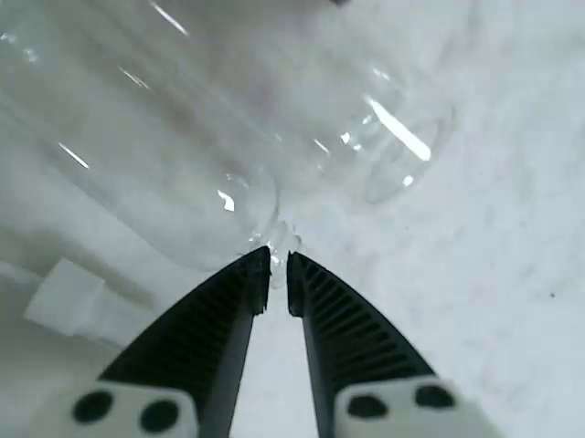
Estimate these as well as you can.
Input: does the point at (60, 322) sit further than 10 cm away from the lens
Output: Yes.
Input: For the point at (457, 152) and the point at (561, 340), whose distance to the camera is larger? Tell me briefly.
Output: The more distant is the point at (561, 340).
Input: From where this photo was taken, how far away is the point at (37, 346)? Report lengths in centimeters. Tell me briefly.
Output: The depth is 17.2 cm.
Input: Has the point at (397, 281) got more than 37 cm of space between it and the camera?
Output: No.
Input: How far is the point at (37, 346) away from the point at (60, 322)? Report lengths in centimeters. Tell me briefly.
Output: approx 2.0 cm
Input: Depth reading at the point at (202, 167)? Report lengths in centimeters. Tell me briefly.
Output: The camera is 15.2 cm from the point at (202, 167).
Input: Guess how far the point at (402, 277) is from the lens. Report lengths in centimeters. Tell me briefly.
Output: Approximately 16.8 cm.
